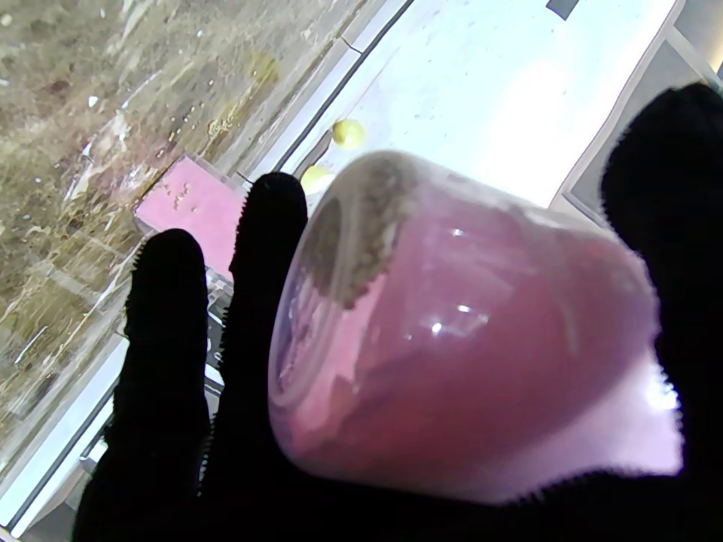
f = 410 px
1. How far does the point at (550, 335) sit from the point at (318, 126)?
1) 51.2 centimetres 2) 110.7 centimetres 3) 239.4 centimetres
1
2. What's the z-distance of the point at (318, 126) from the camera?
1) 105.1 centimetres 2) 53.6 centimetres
2
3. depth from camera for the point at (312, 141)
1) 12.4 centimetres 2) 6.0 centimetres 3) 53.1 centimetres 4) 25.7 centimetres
3
